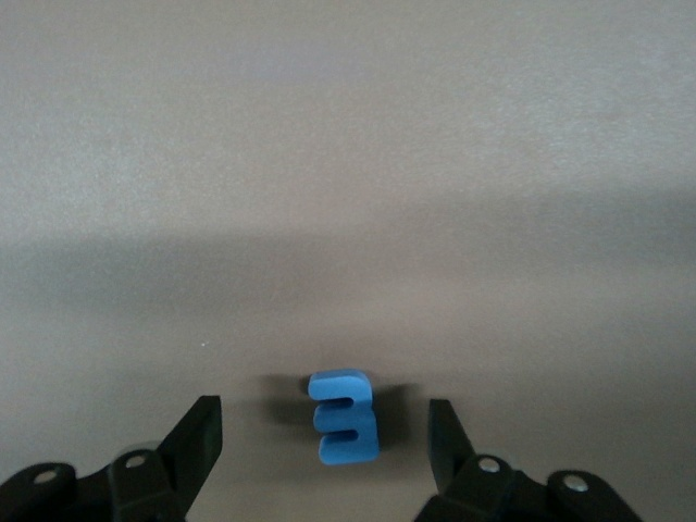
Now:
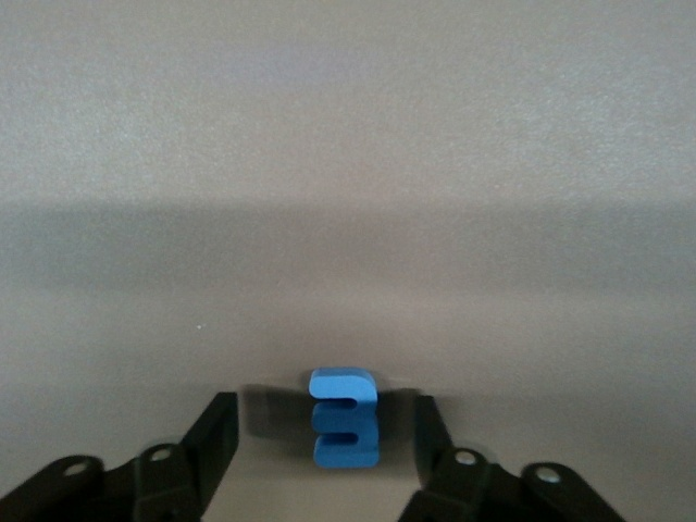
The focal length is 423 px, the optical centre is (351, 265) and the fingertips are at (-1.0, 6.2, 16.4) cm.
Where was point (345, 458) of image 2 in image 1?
[347, 454]
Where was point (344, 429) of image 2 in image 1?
[344, 427]
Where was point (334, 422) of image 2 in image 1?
[335, 421]
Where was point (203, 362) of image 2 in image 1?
[210, 376]
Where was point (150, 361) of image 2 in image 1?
[161, 380]
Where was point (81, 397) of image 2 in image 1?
[101, 420]
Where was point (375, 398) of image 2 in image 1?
[371, 395]
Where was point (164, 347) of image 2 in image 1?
[173, 366]
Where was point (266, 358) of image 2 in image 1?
[267, 367]
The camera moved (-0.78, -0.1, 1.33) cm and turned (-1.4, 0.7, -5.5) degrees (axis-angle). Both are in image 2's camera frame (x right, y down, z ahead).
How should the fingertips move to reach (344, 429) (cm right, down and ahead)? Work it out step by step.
Match in image 1: (344, 427)
Lens distortion: small
With the camera's turn undone = (344, 427) rotated by (1.4, -0.7, 5.5) degrees = (324, 414)
Parallax in x = 324 - 344 = -20 px
Pixels from centre = 324 - 351 = -27 px
Depth = (focal length * move right - pixels from centre * move ahead) / parallax = (423 * (-0.78) - (-27) * 1.33) / (-20) = (-329.94 - (-35.91)) / (-20) = -294.03 / (-20) = 14.7 cm
Right of the camera = (x - centre x) * depth / focal length = (344 - 351) * 14.7 / 423 = -0.2 cm
Down from the camera = (y - centre y) * depth / focal length = (429 - 265) * 14.7 / 423 = 5.7 cm
From the fingertips = (right, down, depth) - fingertips = (-0.2, 5.7, 14.7) - (-1.0, 6.2, 16.4) = (0.8, -0.5, -1.7) cm
Between the fingers? yes
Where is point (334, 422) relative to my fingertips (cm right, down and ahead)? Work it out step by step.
Match in image 1: (335, 421)
Lens distortion: small
With the camera's turn undone = (335, 421) rotated by (1.4, -0.7, 5.5) degrees = (316, 407)
Parallax in x = 316 - 334 = -18 px
Pixels from centre = 316 - 351 = -35 px
Depth = (focal length * move right - pixels from centre * move ahead) / parallax = (423 * (-0.78) - (-35) * 1.33) / (-18) = (-329.94 - (-46.55)) / (-18) = -283.39 / (-18) = 15.7 cm
Right of the camera = (x - centre x) * depth / focal length = (334 - 351) * 15.7 / 423 = -0.6 cm
Down from the camera = (y - centre y) * depth / focal length = (422 - 265) * 15.7 / 423 = 5.8 cm
From the fingertips = (right, down, depth) - fingertips = (-0.6, 5.8, 15.7) - (-1.0, 6.2, 16.4) = (0.4, -0.4, -0.7) cm
Between the fingers? yes
